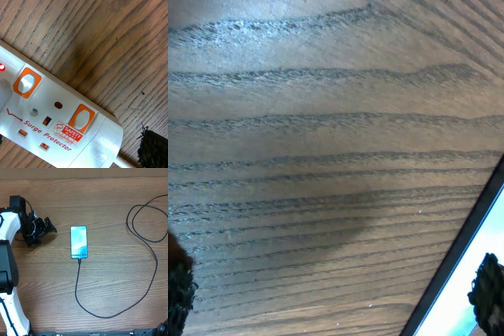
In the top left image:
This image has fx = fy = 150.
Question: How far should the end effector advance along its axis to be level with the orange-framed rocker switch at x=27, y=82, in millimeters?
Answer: ~39 millimeters.

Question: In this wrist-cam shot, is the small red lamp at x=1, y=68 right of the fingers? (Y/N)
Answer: N.

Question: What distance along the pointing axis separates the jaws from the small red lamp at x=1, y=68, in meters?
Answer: ~0.041 meters.

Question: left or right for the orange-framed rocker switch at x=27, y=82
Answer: Left.

